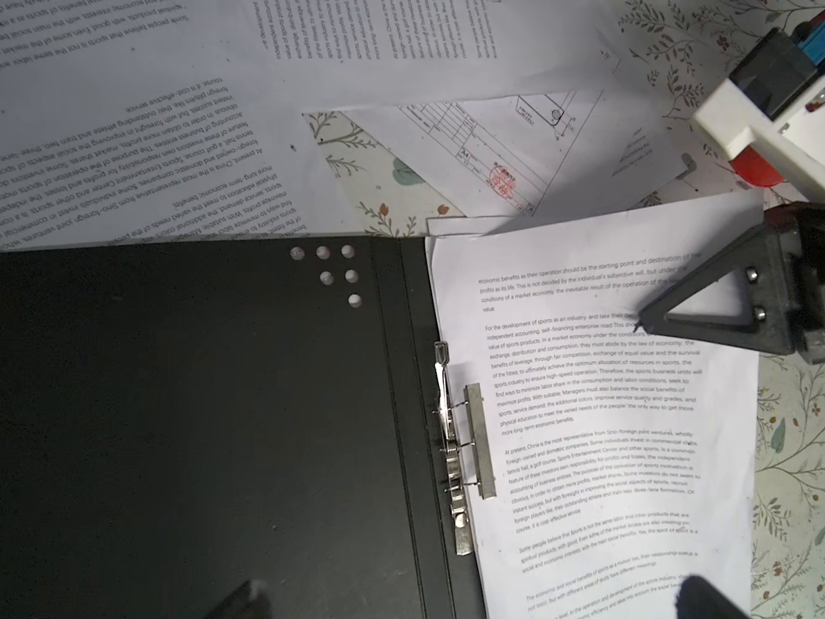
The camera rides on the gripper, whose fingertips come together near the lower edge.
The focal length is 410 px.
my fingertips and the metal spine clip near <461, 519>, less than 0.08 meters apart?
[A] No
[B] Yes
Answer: [A]
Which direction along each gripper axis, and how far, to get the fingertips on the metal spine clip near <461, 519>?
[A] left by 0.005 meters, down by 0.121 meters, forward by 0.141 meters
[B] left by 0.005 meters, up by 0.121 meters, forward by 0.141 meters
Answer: [A]
